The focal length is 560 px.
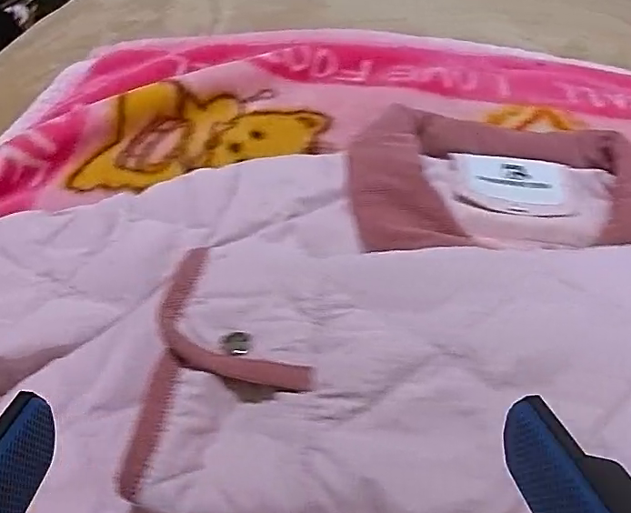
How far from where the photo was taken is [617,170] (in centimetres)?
36.0

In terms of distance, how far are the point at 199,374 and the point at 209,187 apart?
16.7 cm

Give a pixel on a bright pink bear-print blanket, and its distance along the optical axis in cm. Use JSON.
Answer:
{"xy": [192, 85], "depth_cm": 52.0}

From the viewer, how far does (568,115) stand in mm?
488

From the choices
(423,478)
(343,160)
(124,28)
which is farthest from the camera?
(124,28)

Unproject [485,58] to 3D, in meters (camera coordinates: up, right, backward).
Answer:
(0.219, 0.192, -0.577)

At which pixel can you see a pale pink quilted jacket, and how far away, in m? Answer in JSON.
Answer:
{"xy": [465, 358], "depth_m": 0.233}

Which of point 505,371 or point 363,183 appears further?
point 363,183

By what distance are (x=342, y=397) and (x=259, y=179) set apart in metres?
0.191

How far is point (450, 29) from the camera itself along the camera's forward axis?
0.718m

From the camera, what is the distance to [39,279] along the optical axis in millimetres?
308

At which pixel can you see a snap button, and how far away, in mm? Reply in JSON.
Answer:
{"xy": [236, 344], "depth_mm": 253}

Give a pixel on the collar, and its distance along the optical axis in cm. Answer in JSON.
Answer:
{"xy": [399, 191], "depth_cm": 34.9}

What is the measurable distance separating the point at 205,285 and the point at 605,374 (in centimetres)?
19.6

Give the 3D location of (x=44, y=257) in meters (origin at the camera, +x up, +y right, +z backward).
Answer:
(-0.001, -0.170, -0.322)

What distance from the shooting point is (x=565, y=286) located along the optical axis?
0.258 metres

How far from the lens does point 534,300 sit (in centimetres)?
25.3

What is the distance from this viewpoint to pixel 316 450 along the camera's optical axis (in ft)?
0.683

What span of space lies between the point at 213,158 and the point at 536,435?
0.400 metres

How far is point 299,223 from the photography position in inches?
13.64

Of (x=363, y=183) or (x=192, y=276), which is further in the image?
(x=363, y=183)
